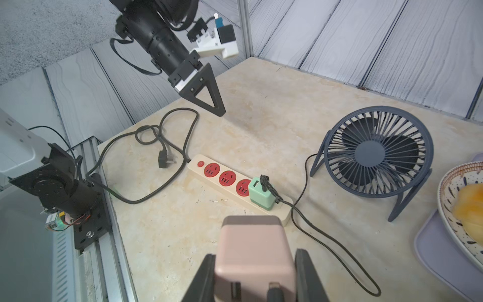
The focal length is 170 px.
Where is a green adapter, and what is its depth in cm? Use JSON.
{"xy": [262, 197], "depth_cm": 26.8}
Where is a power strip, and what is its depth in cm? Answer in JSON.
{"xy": [215, 174], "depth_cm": 35.5}
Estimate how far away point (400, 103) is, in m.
0.411
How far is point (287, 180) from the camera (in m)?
0.345
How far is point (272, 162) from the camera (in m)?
0.378
